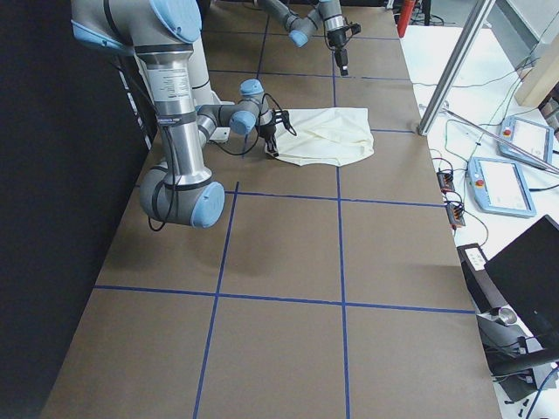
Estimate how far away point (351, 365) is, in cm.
90.8
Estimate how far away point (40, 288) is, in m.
0.860
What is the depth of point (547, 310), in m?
0.842
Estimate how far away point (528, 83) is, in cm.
167.1
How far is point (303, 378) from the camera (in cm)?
88.8
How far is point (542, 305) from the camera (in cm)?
84.7
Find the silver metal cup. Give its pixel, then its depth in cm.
(507, 316), 106.2 cm
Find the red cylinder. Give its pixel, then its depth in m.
(405, 14), 2.010 m
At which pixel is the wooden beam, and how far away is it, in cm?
(537, 82), 161.3 cm
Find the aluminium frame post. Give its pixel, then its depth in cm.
(479, 15), 101.4 cm
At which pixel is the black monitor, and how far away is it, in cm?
(527, 269), 86.4 cm
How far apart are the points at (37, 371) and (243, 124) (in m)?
0.899
